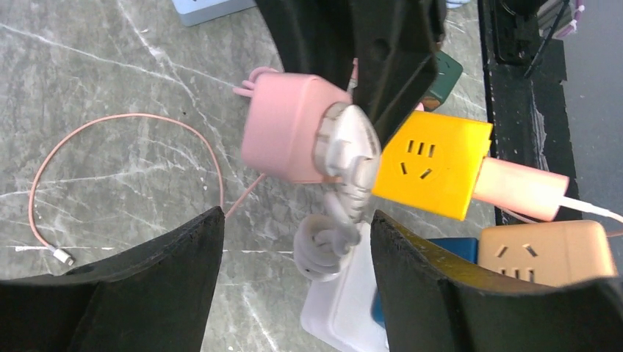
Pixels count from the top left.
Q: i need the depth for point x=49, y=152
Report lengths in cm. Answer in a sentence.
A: The depth of point x=49, y=152 is 33.9 centimeters.
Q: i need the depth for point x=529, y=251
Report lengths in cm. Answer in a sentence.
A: The depth of point x=529, y=251 is 16.6 centimeters.
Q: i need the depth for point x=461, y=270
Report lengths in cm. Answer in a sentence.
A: The depth of point x=461, y=270 is 7.8 centimeters.
